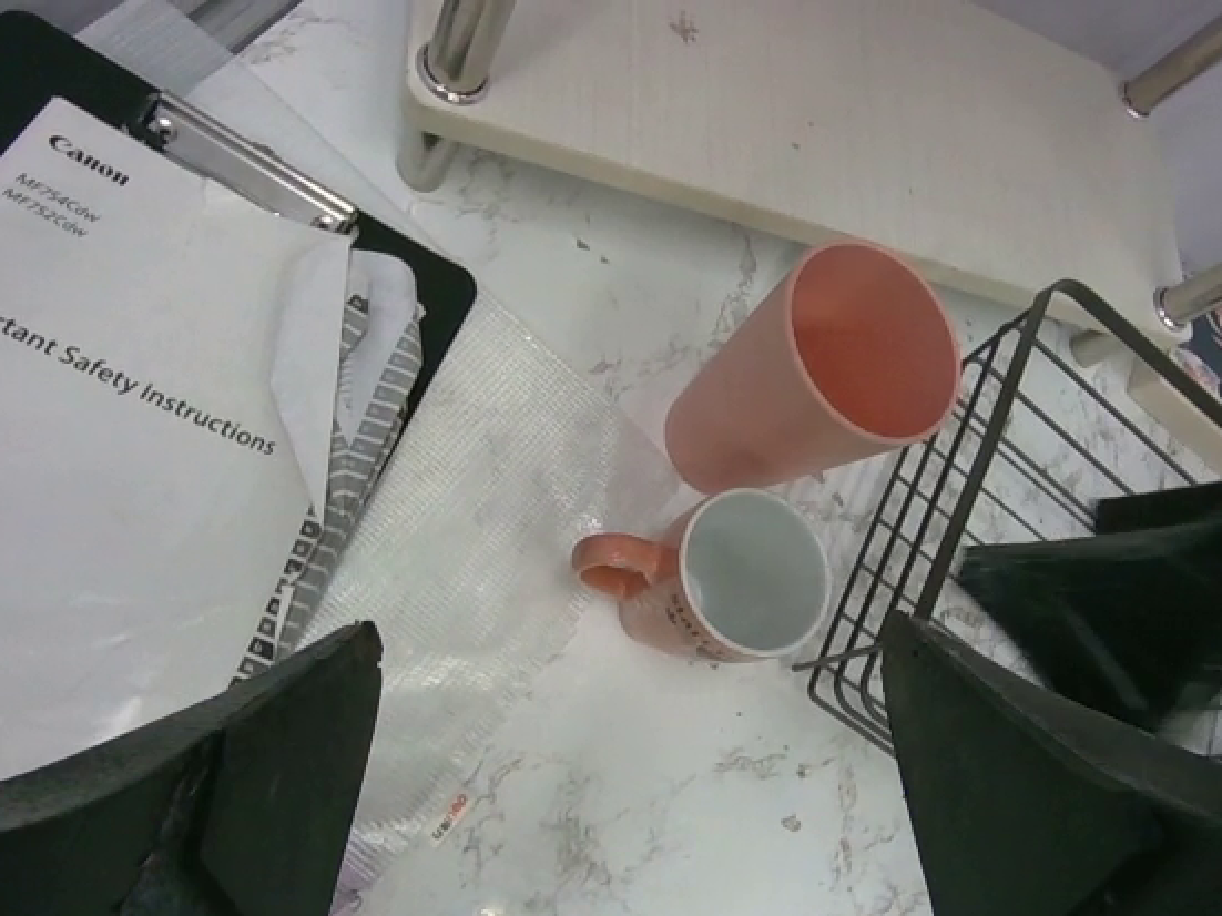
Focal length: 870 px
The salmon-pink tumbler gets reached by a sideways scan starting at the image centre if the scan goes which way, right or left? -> Right
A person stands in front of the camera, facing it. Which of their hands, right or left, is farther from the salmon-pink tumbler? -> Right
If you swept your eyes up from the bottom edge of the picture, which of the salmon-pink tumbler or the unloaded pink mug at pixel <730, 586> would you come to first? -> The unloaded pink mug
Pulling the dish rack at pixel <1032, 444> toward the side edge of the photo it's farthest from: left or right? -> Left
